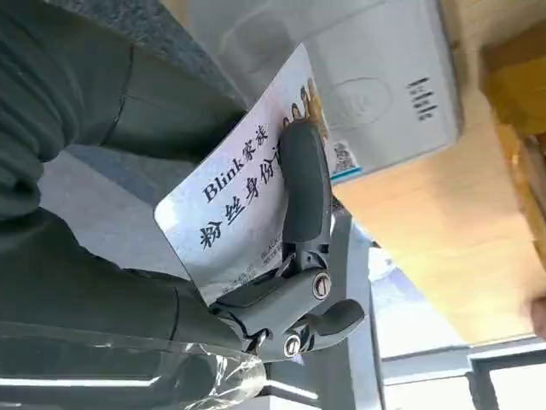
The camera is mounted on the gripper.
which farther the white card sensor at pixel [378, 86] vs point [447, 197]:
point [447, 197]
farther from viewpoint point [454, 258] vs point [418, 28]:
point [454, 258]
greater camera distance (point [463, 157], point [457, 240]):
point [457, 240]
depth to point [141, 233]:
1640 millimetres
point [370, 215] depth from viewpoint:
275 millimetres
